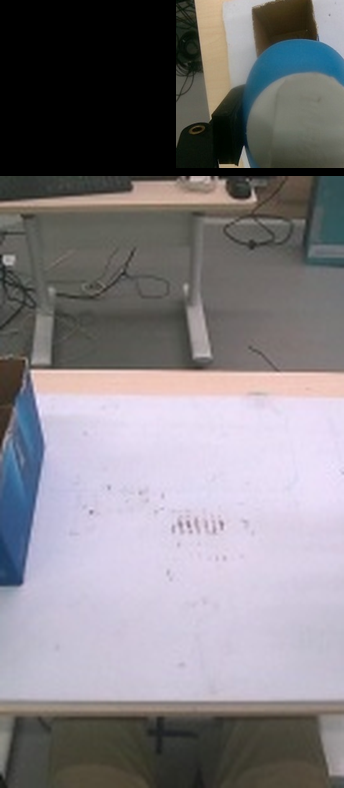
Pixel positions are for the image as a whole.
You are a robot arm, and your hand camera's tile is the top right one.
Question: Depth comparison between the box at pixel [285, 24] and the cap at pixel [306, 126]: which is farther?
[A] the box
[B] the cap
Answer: [A]

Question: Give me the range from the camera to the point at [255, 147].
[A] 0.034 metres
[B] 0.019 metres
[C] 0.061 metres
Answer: [C]

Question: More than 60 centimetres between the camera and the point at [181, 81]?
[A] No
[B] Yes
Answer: [B]

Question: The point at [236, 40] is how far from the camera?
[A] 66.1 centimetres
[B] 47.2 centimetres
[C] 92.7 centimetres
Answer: [B]

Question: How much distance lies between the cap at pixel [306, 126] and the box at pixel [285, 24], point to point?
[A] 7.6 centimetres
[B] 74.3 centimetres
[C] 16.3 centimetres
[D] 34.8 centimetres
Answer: [D]

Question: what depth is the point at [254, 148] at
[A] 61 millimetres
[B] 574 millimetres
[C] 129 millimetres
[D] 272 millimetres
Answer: [A]

